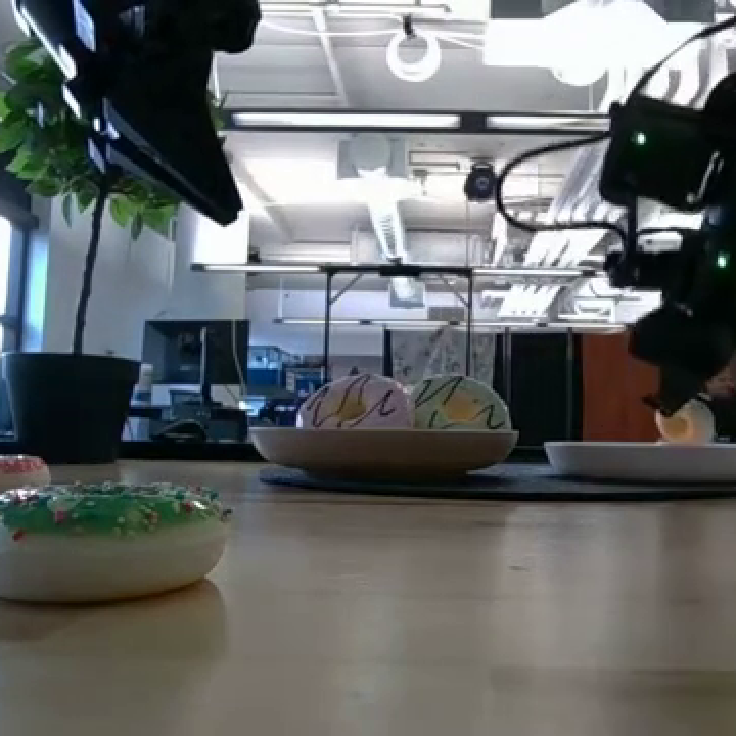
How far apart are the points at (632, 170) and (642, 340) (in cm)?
11.9
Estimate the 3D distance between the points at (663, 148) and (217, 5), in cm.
28.8
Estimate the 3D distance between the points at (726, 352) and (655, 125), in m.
0.16
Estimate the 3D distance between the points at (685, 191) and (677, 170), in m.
0.02
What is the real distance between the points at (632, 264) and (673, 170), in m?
0.07
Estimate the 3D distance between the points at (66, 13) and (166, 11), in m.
0.07
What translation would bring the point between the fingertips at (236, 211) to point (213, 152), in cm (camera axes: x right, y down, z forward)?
-0.5, -2.6, -2.2
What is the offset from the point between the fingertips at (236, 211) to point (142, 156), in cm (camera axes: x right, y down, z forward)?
-5.0, -2.9, -0.4
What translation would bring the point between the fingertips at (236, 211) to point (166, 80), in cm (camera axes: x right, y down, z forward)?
-2.1, -5.4, -4.2
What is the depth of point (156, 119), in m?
0.33
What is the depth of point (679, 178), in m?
0.45
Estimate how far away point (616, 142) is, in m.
0.46
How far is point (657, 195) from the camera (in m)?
0.46
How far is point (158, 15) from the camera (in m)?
0.33
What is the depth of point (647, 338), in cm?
44.0
